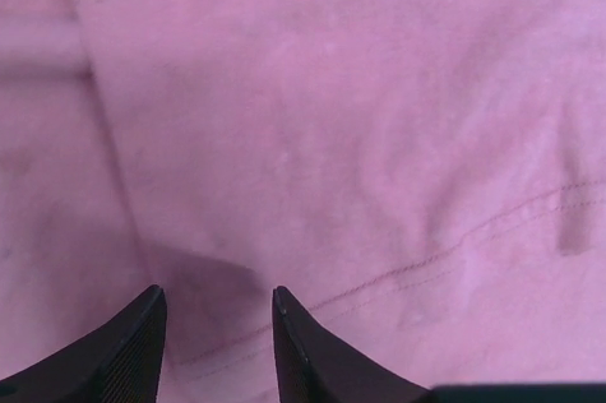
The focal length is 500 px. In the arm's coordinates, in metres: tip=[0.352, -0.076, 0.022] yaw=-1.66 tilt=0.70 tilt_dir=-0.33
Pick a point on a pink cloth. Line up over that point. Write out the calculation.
Pink cloth: at (382, 119)
Spot straight below the gripper: (212, 282)
Error right in the picture ≈ 0.055 m
Error up in the picture ≈ 0.050 m
Picture right, in the arm's axes = (cos(yaw), sin(yaw)) = (cos(-1.66), sin(-1.66)) = (-0.089, -0.996)
Picture up, in the arm's axes = (-sin(yaw), cos(yaw)) = (0.996, -0.089)
Move = error right × picture right + error up × picture up = 0.055 × (-0.089, -0.996) + 0.050 × (0.996, -0.089) = (0.045, -0.059) m
New position = tip + move = (0.352, -0.076) + (0.045, -0.059) = (0.397, -0.135) m
Distance to move = √(0.045² + (-0.059)²) = 0.074 m
Lined up before the move (within 0.02 m)? 0.074 ≥ 0.02, so no
